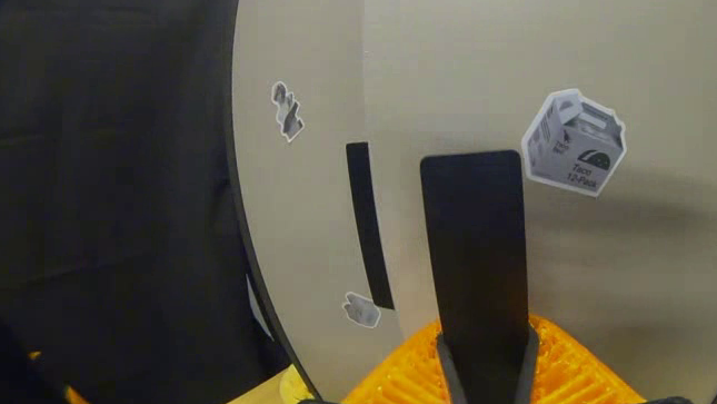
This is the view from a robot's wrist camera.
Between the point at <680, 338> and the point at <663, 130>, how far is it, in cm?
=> The distance is about 11.5 centimeters.
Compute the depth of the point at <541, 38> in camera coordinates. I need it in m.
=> It's 0.112 meters away.
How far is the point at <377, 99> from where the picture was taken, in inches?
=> The depth is 6.0 inches.
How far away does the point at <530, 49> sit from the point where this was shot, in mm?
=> It's roughly 115 millimeters from the lens.
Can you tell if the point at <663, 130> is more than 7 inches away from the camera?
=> No
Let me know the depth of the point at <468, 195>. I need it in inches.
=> Close to 4.4 inches.
